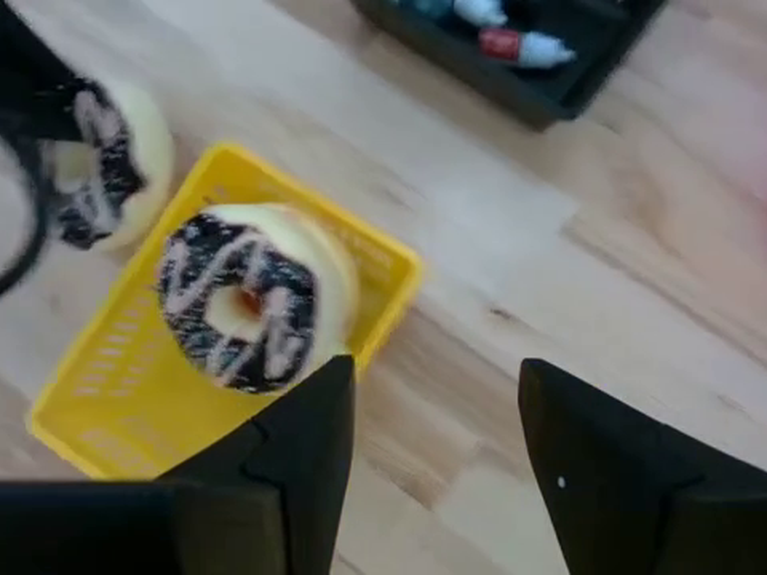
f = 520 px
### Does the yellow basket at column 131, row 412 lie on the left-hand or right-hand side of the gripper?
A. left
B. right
A.

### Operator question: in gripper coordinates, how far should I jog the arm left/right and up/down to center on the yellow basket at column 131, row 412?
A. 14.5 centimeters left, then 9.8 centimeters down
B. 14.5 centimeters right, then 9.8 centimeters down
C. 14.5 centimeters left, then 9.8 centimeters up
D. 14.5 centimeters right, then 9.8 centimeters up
A.

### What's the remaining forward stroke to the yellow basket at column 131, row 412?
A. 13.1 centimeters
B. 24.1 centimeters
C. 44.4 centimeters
A.

